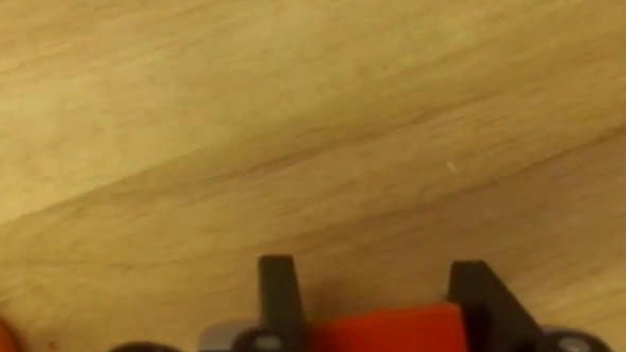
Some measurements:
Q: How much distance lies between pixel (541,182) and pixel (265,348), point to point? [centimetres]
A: About 9.0 centimetres.
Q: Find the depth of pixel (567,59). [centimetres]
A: About 18.9 centimetres.
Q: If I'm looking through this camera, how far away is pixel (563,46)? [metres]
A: About 0.189 metres.
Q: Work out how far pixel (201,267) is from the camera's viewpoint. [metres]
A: About 0.183 metres.
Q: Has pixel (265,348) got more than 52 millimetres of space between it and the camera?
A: Yes.
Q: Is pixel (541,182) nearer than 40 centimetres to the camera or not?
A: Yes.
